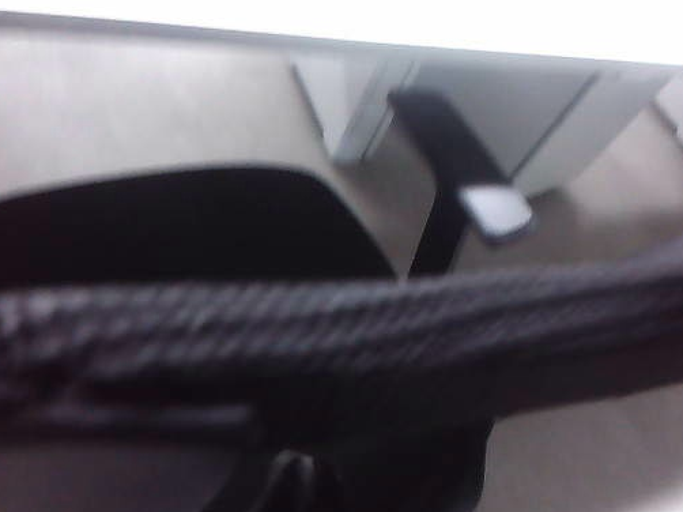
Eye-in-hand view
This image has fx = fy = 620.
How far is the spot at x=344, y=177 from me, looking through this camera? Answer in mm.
The spot at x=344, y=177 sits about 1457 mm away.
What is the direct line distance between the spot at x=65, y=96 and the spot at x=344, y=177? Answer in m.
I'd say 0.630 m.
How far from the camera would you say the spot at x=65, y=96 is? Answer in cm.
It's 135.3 cm away.
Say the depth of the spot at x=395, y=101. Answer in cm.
Approximately 72.4 cm.
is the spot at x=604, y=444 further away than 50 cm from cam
Yes.
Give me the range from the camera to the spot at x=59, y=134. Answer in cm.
About 129.5 cm from the camera.
